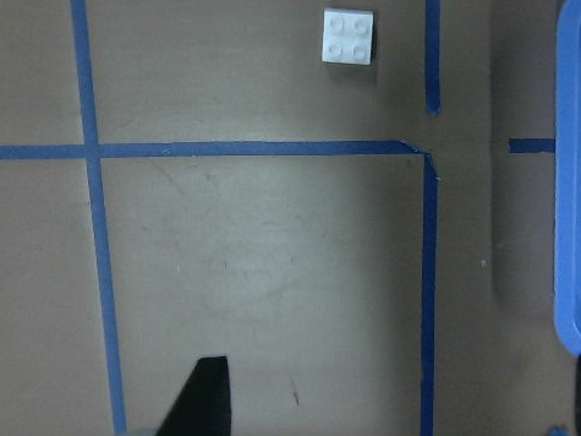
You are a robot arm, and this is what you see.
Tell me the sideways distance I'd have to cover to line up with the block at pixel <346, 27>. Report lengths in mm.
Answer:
24 millimetres to the left.
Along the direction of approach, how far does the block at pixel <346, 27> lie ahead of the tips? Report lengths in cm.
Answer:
22.7 centimetres.
